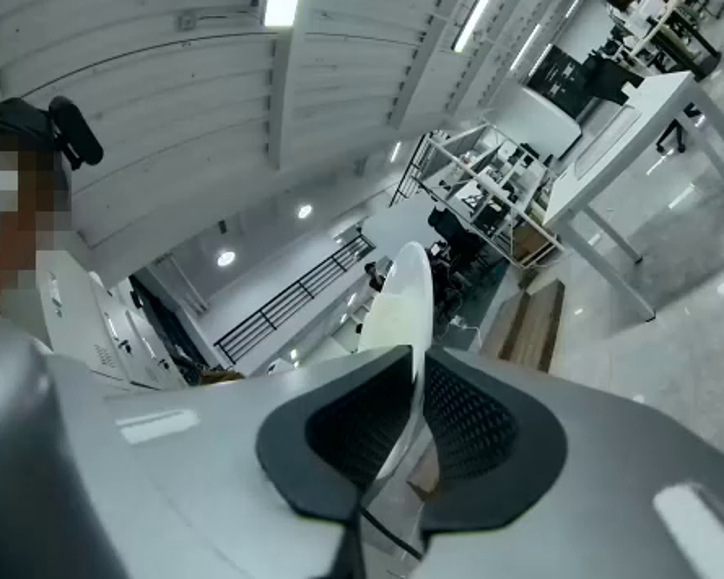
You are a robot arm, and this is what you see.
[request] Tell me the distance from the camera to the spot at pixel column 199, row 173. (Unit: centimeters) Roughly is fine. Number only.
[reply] 165
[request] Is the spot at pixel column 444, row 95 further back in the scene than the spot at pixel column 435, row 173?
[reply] yes
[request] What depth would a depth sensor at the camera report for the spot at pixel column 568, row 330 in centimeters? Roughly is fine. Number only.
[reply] 116
